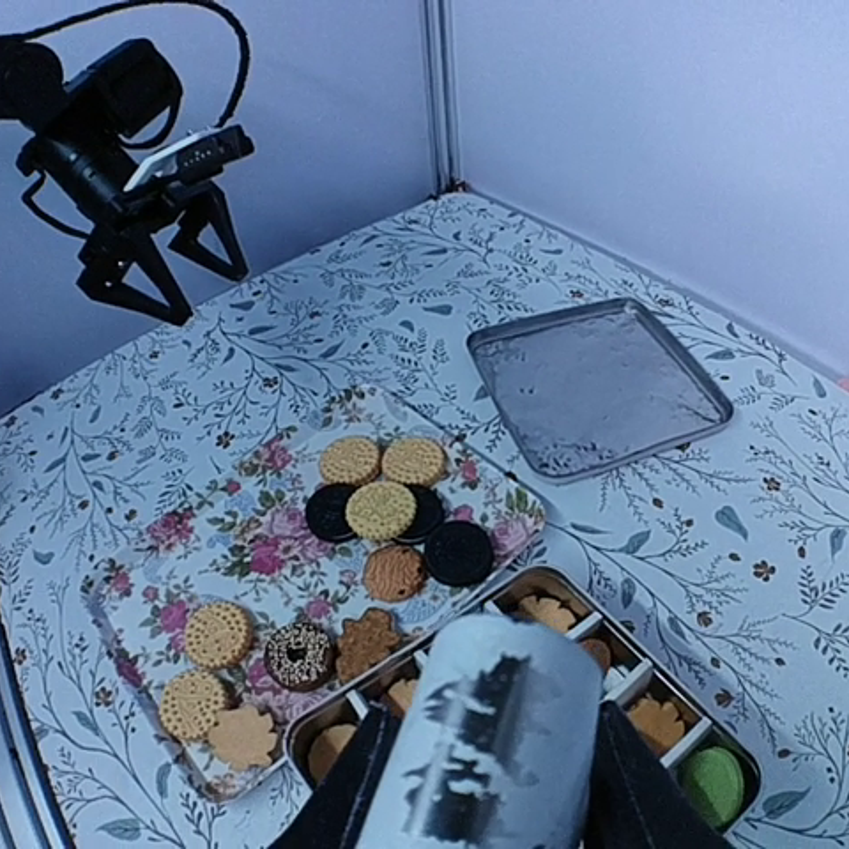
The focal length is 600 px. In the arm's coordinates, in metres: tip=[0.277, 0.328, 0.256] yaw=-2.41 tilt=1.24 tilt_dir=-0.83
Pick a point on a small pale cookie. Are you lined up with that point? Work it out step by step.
Small pale cookie: pixel (244, 738)
Spot straight below the gripper: (493, 729)
Offset right in the image ~ -0.151 m
Offset up in the image ~ 0.056 m
Image right, in the arm's axes = (cos(yaw), sin(yaw)) = (cos(-2.41), sin(-2.41)) = (-0.744, -0.668)
Image up, in the arm's axes = (-sin(yaw), cos(yaw)) = (0.668, -0.744)
Move = offset right * image right + offset up * image up = -0.151 * (-0.744, -0.668) + 0.056 * (0.668, -0.744) = (0.150, 0.059) m
Goal = tip + move = (0.277, 0.328) + (0.150, 0.059) = (0.427, 0.387) m
Length of the move = sqrt(0.150**2 + 0.059**2) = 0.161 m
Lined up (within 0.02 m)? 0.161 >= 0.02, so no
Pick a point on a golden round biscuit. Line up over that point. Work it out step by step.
Golden round biscuit: pixel (382, 508)
Spot straight below the gripper: (493, 729)
Offset right in the image ~ -0.078 m
Offset up in the image ~ 0.217 m
Image right, in the arm's axes = (cos(yaw), sin(yaw)) = (cos(-2.41), sin(-2.41)) = (-0.744, -0.668)
Image up, in the arm's axes = (-sin(yaw), cos(yaw)) = (0.668, -0.744)
Move = offset right * image right + offset up * image up = -0.078 * (-0.744, -0.668) + 0.217 * (0.668, -0.744) = (0.203, -0.109) m
Goal = tip + move = (0.277, 0.328) + (0.203, -0.109) = (0.480, 0.219) m
Length of the move = sqrt(0.203**2 + (-0.109)**2) = 0.230 m
Lined up already (within 0.02 m)? 0.230 >= 0.02, so no
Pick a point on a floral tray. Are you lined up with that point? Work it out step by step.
Floral tray: pixel (241, 547)
Spot straight below the gripper: (493, 729)
Offset right in the image ~ -0.187 m
Offset up in the image ~ 0.199 m
Image right, in the arm's axes = (cos(yaw), sin(yaw)) = (cos(-2.41), sin(-2.41)) = (-0.744, -0.668)
Image up, in the arm's axes = (-sin(yaw), cos(yaw)) = (0.668, -0.744)
Move = offset right * image right + offset up * image up = -0.187 * (-0.744, -0.668) + 0.199 * (0.668, -0.744) = (0.272, -0.023) m
Goal = tip + move = (0.277, 0.328) + (0.272, -0.023) = (0.549, 0.305) m
Length of the move = sqrt(0.272**2 + (-0.023)**2) = 0.273 m
Lined up (within 0.02 m)? 0.273 >= 0.02, so no
